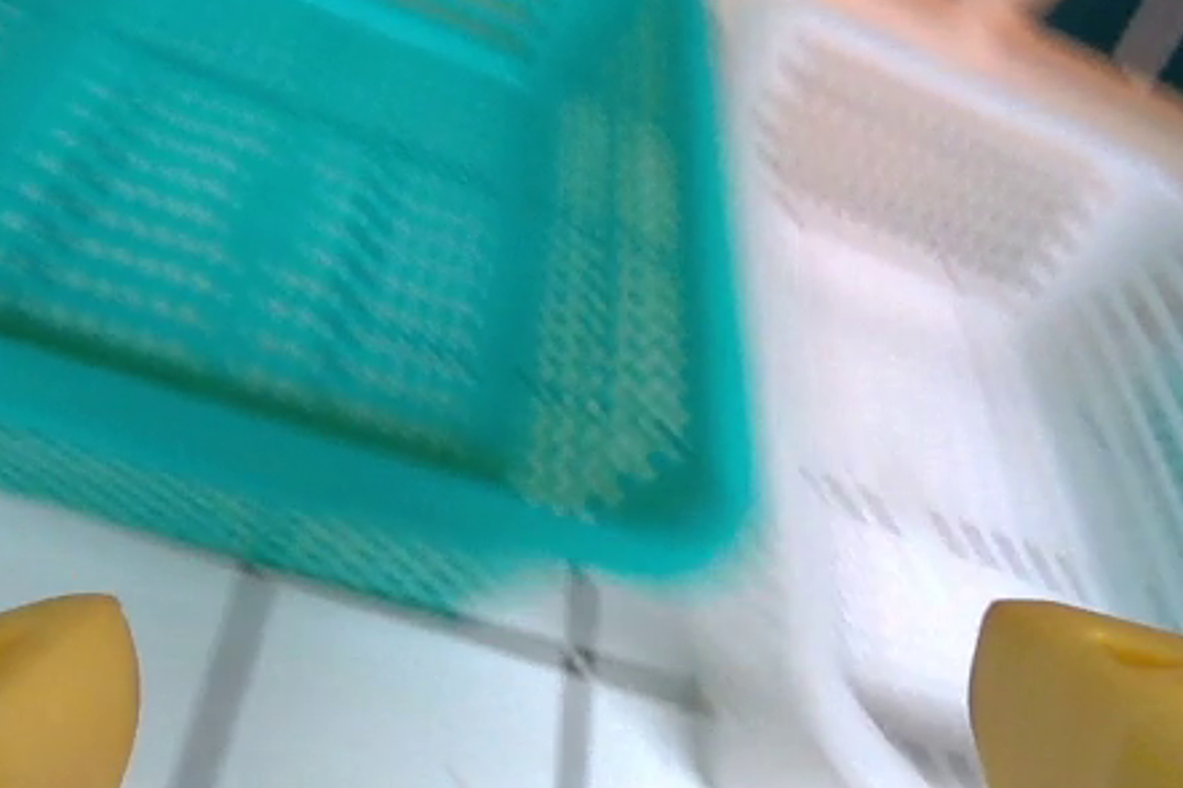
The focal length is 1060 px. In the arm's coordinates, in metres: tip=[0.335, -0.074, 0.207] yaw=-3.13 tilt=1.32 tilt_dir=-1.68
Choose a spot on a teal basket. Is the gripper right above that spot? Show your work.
Teal basket: pixel (206, 145)
Going straight down, the gripper lands: below the picture
Gap right in the picture ≈ -0.056 m
Gap up in the picture ≈ 0.276 m
Picture right, in the arm's axes = (cos(yaw), sin(yaw)) = (cos(-3.13), sin(-3.13)) = (-1.000, -0.012)
Picture up, in the arm's axes = (-sin(yaw), cos(yaw)) = (0.012, -1.000)
Move = gap right × picture right + gap up × picture up = -0.056 × (-1.000, -0.012) + 0.276 × (0.012, -1.000) = (0.059, -0.275) m
New position = tip + move = (0.335, -0.074) + (0.059, -0.275) = (0.394, -0.349) m
Distance to move = √(0.059² + (-0.275)²) = 0.281 m
Lined up (within 0.02 m)? 0.281 ≥ 0.02, so no
